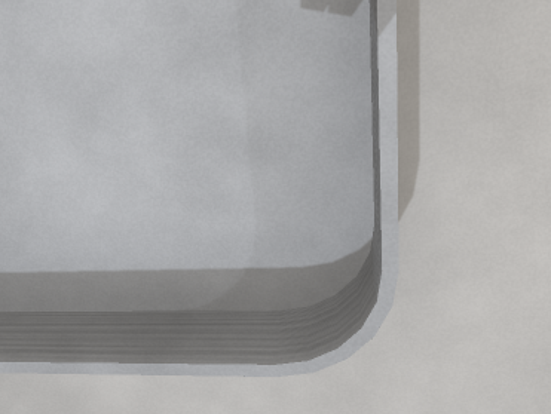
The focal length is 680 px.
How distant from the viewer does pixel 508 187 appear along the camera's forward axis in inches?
7.46

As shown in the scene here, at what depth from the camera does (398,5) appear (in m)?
0.172

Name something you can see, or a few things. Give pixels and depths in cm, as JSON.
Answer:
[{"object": "tray", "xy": [48, 64], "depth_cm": 17.9}]

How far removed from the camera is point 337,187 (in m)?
0.189

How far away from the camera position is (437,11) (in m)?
0.172

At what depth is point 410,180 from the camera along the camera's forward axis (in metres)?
0.190

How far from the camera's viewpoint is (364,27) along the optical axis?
17.1 cm

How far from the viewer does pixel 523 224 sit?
0.193m
